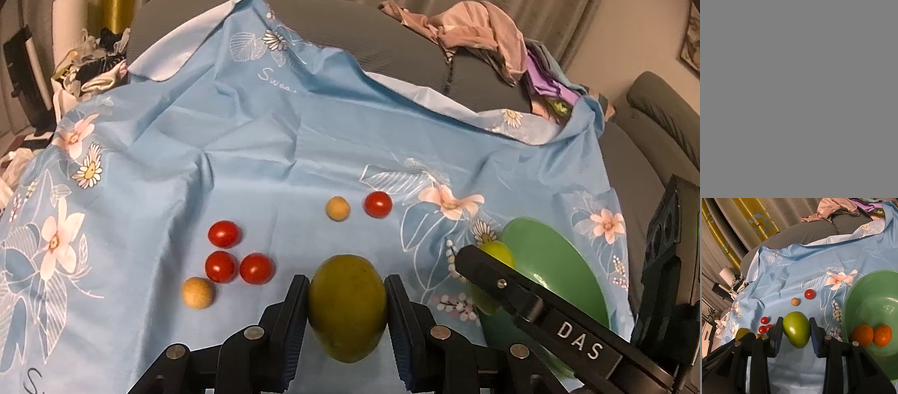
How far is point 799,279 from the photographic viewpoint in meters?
0.362

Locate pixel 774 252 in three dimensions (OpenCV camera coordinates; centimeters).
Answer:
(-14.4, -25.1, 48.2)

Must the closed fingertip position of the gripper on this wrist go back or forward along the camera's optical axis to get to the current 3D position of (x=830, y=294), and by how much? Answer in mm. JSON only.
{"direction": "forward", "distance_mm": 93}

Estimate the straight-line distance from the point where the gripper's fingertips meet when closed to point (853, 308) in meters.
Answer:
0.111

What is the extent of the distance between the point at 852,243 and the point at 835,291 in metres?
0.379

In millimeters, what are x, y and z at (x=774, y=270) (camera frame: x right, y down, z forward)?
(-155, -154, 532)

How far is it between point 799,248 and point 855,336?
0.483 metres

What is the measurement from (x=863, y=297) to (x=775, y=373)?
0.269 m

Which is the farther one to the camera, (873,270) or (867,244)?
(867,244)

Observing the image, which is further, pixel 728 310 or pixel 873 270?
pixel 728 310

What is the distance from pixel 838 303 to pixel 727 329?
0.557m

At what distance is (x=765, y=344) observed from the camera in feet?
0.228

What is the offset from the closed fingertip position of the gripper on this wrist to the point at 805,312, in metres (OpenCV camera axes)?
(0.019, 0.009, 0.132)

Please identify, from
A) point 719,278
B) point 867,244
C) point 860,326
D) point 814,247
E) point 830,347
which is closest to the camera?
point 830,347

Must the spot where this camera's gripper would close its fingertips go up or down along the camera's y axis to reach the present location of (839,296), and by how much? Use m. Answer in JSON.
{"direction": "up", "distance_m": 0.036}

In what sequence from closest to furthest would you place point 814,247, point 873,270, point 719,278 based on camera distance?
point 873,270, point 814,247, point 719,278

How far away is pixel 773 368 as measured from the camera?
0.173 meters

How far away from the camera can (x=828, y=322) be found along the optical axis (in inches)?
8.11

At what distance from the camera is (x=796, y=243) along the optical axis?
468 millimetres

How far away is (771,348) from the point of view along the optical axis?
0.067 meters

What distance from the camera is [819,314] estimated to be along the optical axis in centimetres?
23.6

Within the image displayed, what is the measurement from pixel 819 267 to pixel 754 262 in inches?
17.53

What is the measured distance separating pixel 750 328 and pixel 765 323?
6.0cm

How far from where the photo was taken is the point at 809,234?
0.443m

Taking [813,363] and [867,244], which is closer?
[813,363]

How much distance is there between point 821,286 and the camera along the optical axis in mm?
274

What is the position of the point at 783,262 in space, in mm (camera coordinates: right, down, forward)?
(-103, -206, 545)
